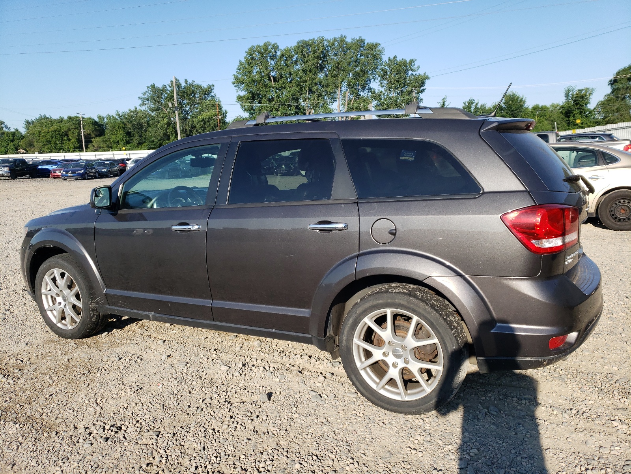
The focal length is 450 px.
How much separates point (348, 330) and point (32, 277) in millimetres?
3432

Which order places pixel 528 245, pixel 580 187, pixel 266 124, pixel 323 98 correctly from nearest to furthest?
pixel 528 245 → pixel 580 187 → pixel 266 124 → pixel 323 98

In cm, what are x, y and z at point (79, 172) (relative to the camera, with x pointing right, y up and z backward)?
(-2050, 560, -3903)

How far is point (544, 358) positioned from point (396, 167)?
4.82ft

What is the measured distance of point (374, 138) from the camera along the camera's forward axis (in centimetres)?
308

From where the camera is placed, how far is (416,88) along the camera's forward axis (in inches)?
2660

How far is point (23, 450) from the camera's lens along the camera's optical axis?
8.80 ft

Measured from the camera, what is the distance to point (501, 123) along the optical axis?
9.35ft

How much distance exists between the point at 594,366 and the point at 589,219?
8011mm

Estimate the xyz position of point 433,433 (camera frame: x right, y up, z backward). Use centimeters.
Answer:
(72, -120, -276)

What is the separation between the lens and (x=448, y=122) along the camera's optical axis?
9.59 feet

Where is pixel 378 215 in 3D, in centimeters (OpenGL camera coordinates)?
(40, 14, -290)

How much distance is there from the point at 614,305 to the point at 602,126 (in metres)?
52.2

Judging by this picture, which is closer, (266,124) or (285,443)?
(285,443)

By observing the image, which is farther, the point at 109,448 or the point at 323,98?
the point at 323,98

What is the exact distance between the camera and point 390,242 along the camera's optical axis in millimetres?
2852

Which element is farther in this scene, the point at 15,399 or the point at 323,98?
the point at 323,98

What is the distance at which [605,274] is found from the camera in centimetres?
592

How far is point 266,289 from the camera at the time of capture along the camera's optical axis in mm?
3281

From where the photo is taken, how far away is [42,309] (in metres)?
4.39

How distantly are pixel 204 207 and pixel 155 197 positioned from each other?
0.66 m

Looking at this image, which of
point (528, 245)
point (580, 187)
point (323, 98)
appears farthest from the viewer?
point (323, 98)

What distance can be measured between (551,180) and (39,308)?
462 cm
